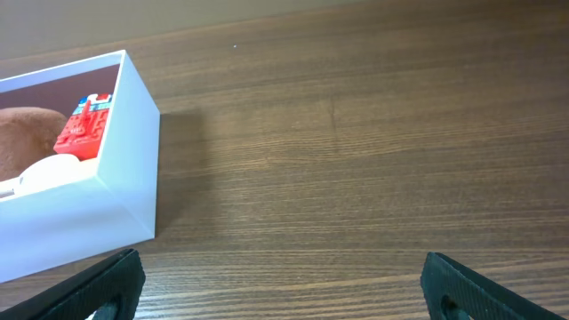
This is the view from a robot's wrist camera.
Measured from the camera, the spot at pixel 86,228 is 22.4 cm away.
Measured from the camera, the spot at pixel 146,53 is 51.1 cm away.
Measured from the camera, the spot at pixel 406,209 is 24.6 cm away.
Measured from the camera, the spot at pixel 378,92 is 35.7 cm away.
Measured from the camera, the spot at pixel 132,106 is 28.8 cm away.
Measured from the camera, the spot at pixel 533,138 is 28.1 cm away.
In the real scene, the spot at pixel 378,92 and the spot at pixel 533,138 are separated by 16.1 cm, point to point.
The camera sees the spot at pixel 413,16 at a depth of 48.1 cm.
